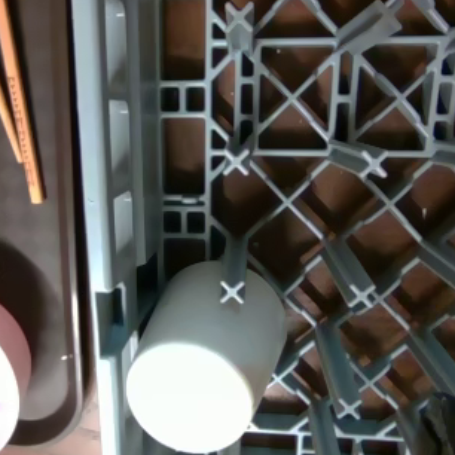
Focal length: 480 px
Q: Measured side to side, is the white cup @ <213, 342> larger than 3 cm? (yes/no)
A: yes
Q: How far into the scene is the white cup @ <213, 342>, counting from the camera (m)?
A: Somewhere near 0.210 m.
